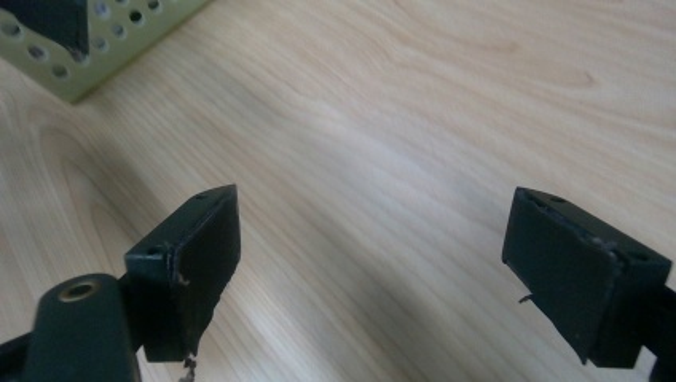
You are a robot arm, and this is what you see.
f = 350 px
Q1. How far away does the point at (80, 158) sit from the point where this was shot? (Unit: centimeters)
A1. It's about 21.0 cm away.

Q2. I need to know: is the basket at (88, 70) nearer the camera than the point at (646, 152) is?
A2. Nope.

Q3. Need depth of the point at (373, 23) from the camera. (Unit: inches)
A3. 8.6 in, roughly.

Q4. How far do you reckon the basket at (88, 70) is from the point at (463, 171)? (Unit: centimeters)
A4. Close to 24.5 cm.

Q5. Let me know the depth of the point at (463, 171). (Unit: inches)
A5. Its depth is about 6.4 in.

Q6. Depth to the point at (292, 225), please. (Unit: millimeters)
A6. Roughly 165 mm from the viewpoint.

